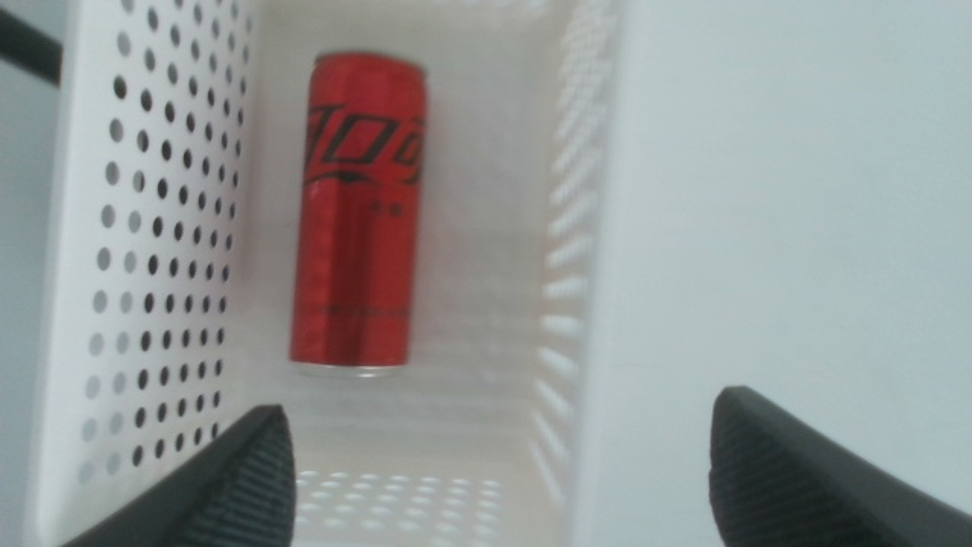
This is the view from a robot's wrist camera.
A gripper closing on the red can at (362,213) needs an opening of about 49 millimeters.
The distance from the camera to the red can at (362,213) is 280 millimeters.
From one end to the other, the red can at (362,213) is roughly 126 millimeters.
